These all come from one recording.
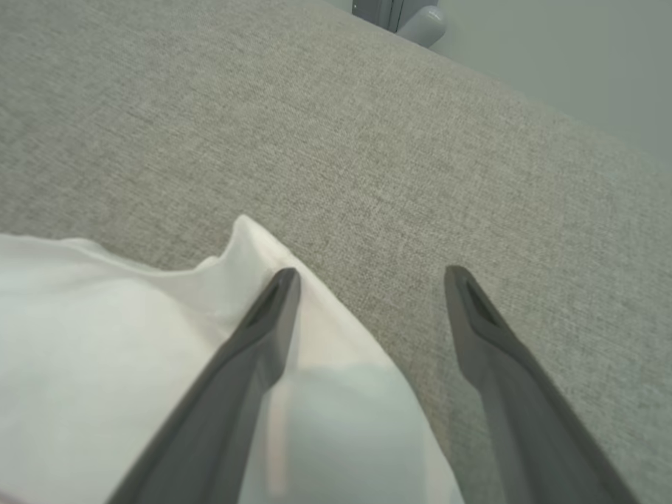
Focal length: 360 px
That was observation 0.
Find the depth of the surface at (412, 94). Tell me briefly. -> Estimated at 14.9 cm.
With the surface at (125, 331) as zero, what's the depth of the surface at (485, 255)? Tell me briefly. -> Roughly 2.2 cm.
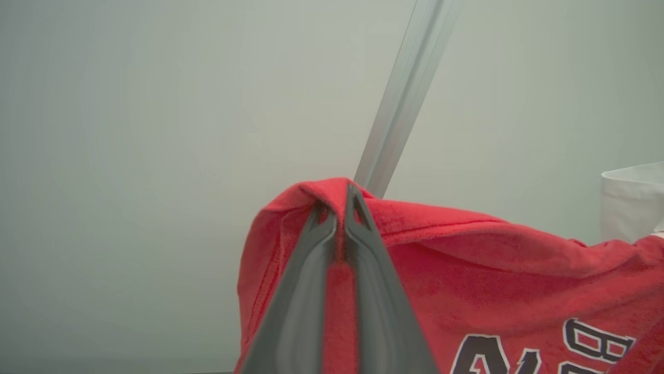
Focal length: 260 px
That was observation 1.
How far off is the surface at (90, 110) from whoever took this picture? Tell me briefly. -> Looks like 26.8 cm.
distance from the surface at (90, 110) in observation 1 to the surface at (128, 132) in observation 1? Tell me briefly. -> approx 4.1 cm
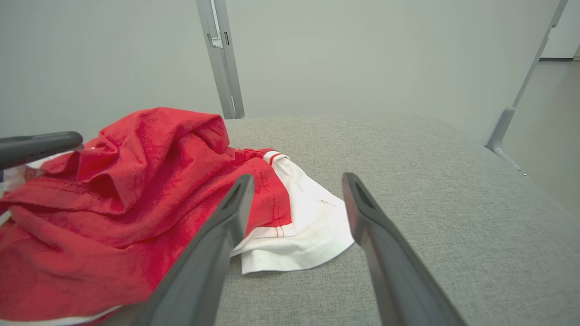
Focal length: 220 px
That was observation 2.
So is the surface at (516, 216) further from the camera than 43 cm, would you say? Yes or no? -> no
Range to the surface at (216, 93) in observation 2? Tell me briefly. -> Approximately 72.6 cm.
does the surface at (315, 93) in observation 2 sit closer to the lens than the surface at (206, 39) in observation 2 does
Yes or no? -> no
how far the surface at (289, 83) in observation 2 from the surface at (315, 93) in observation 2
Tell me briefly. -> Roughly 9.4 cm in a straight line.
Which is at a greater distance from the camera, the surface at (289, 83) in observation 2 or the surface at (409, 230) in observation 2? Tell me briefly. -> It's the surface at (289, 83) in observation 2.
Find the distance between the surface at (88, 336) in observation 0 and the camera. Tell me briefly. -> 10.0 cm.
